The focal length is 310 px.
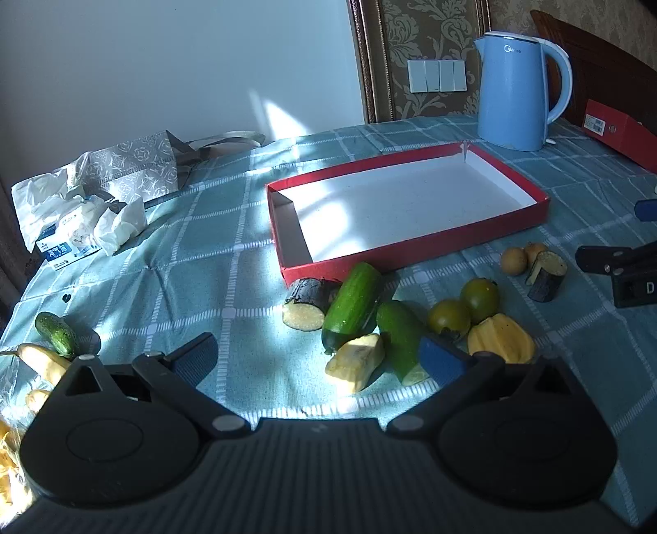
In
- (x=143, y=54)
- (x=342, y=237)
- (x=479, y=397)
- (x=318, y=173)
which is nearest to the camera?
(x=479, y=397)

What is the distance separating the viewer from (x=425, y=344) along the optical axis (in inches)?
5.01

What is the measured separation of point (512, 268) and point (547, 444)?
0.788ft

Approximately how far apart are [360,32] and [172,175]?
0.518 m

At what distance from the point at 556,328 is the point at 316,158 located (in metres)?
0.452

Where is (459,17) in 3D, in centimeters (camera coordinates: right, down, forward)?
(36.8, -64.0, 54.7)

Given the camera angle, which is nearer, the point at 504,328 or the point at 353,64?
the point at 504,328

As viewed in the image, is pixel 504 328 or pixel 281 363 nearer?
pixel 504 328

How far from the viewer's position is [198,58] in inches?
23.95

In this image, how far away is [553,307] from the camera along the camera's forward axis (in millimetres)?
214

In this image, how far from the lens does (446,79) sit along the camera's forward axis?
652 millimetres

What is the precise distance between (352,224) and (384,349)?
179 mm

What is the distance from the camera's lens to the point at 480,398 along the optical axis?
0.071 m

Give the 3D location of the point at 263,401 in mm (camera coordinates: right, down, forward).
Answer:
(-39, 98, 197)

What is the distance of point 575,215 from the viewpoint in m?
0.301

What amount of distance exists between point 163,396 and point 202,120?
816mm

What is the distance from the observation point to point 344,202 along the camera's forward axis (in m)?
0.383

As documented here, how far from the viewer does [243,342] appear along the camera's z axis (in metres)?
0.242

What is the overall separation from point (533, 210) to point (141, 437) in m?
0.366

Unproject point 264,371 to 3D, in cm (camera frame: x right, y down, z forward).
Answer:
(-4.1, 8.4, 21.9)

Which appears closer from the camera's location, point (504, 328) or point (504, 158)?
point (504, 328)

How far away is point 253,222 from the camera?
0.390 metres

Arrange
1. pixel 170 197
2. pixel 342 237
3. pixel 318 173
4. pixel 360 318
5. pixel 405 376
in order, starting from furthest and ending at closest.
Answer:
1. pixel 170 197
2. pixel 318 173
3. pixel 342 237
4. pixel 360 318
5. pixel 405 376
